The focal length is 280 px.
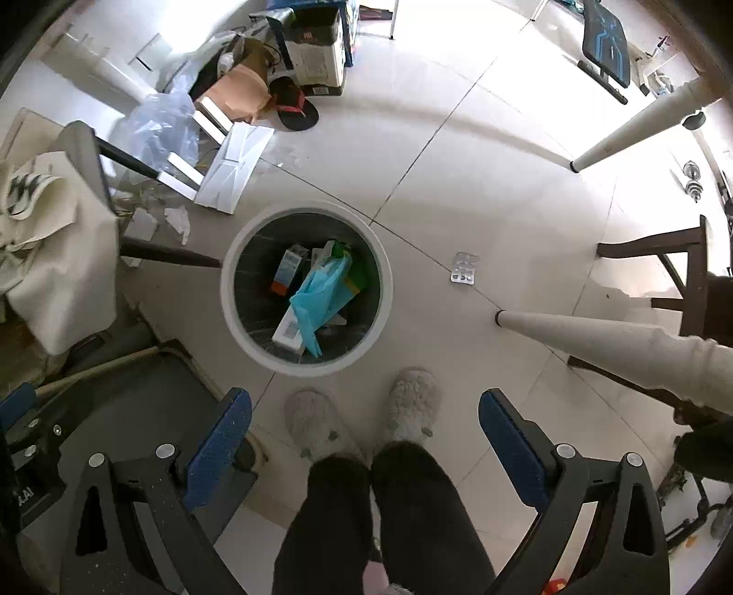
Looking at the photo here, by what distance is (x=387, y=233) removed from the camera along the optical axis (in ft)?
2.078

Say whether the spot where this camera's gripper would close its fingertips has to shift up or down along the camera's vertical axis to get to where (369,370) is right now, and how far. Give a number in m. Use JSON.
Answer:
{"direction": "down", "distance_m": 0.100}

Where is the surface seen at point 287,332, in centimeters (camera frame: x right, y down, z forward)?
(-11.4, 3.1, 40.7)

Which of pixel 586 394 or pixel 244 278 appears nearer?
pixel 244 278

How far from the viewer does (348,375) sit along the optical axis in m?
0.647

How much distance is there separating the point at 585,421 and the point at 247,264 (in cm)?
101.5

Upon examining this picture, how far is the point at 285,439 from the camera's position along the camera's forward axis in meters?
0.656

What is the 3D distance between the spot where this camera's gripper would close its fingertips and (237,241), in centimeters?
33.5

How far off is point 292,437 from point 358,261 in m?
0.437

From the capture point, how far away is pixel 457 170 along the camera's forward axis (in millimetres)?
624

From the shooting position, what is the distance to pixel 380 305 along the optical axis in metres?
0.382

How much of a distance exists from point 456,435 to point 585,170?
0.907m

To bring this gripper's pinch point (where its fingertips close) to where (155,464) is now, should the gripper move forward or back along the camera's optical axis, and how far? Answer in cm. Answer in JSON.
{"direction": "back", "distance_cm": 7.1}

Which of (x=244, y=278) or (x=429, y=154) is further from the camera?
(x=429, y=154)

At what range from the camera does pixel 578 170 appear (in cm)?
59.5

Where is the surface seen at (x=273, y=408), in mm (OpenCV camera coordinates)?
(-228, 246, 653)

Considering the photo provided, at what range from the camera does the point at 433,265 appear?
635mm

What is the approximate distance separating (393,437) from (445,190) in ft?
1.922

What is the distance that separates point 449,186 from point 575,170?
45.9 cm

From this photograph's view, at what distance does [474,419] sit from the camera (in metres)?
0.648

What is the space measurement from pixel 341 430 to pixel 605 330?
1.789 ft

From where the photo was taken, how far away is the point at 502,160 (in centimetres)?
61.9

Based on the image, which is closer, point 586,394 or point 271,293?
point 271,293

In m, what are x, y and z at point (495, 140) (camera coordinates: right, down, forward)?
(0.362, -0.474, 0.617)

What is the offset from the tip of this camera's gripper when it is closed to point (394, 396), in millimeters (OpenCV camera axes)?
(64, 154, 479)
